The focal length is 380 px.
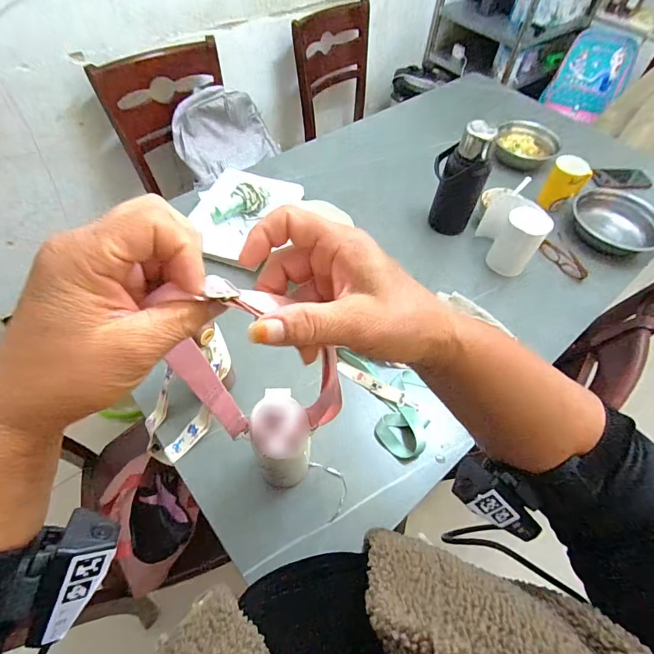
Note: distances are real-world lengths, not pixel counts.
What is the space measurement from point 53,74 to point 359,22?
1060 mm

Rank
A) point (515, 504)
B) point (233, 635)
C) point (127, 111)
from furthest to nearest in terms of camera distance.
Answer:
point (127, 111)
point (515, 504)
point (233, 635)

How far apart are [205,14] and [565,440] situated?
1546 millimetres

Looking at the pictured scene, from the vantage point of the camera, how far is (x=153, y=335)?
0.610 feet

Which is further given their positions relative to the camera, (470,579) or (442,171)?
(442,171)

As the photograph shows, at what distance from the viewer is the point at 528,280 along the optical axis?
0.845 m

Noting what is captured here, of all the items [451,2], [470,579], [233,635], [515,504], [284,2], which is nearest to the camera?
[233,635]

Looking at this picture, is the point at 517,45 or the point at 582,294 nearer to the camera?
the point at 582,294

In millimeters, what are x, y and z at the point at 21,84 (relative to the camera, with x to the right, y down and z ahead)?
(-873, -694, 1086)

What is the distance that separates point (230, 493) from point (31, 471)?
17.79 inches

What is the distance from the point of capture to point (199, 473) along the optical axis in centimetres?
60.9

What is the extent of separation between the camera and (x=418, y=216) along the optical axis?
98.0cm

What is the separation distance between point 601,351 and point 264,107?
1.502 metres

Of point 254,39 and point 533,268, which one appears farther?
point 254,39

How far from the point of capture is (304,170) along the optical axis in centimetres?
108.5

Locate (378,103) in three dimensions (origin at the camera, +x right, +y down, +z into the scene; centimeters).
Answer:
(23.8, -103.3, 176.1)

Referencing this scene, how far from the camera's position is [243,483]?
0.606m

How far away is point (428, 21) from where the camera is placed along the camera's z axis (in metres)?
1.671

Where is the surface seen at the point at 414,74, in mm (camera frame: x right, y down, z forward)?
(367, -1054, 1590)

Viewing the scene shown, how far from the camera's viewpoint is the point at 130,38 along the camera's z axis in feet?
3.661

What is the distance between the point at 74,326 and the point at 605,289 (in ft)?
3.238

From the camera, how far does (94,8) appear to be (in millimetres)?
1031

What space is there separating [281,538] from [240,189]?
2.336ft
